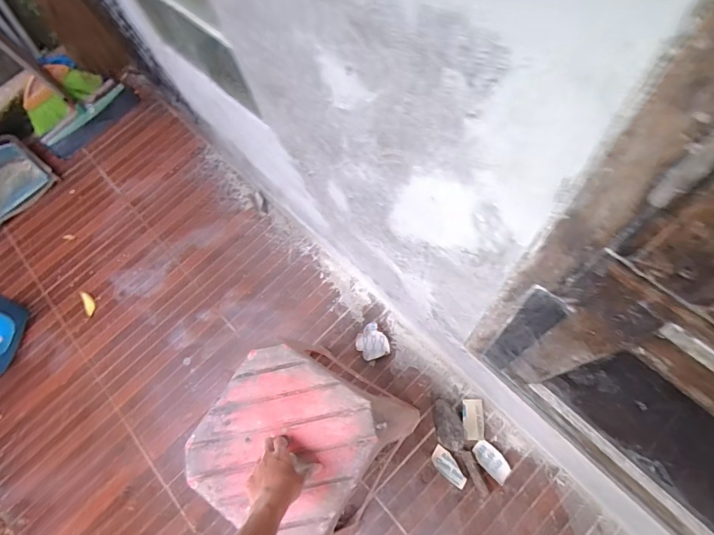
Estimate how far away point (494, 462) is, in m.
1.028
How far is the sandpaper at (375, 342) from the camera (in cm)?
116.8
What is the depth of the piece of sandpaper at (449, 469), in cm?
103.8
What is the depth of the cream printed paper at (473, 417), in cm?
106.6
